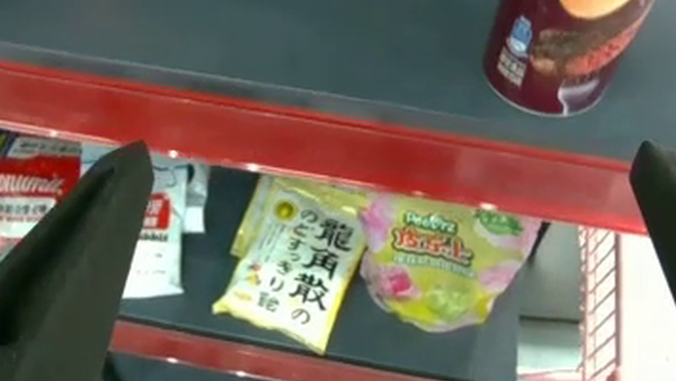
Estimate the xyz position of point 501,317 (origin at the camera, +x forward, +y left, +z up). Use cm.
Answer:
(70.6, -18.5, -14.4)

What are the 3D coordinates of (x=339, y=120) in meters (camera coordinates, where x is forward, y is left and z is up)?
(0.324, -0.001, 0.036)

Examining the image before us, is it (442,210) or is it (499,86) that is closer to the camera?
(499,86)

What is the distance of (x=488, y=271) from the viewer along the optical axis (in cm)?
60.2

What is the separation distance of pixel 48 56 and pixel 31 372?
30.6cm

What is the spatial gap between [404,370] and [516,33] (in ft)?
1.55

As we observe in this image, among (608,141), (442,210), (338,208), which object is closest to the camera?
(608,141)

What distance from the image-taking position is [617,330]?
0.47 metres

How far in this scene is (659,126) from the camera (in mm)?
317

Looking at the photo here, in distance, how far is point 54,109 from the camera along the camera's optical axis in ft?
1.14

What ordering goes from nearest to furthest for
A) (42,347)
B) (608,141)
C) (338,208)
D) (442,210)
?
(42,347)
(608,141)
(442,210)
(338,208)

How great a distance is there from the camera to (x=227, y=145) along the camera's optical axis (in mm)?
340

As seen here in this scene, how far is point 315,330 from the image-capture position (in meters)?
0.68

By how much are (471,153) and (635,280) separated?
0.856 ft

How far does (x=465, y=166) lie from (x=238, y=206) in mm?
485

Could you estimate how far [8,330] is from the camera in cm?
8.0

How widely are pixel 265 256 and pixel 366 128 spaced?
1.367 ft

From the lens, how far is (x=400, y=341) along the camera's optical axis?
69.2cm

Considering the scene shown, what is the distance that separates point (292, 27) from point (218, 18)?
0.04m

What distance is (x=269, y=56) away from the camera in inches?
13.36

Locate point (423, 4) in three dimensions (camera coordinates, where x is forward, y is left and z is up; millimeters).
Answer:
(369, -51, 110)

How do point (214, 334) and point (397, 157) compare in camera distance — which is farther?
point (214, 334)

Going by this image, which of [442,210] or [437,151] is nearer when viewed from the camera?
[437,151]
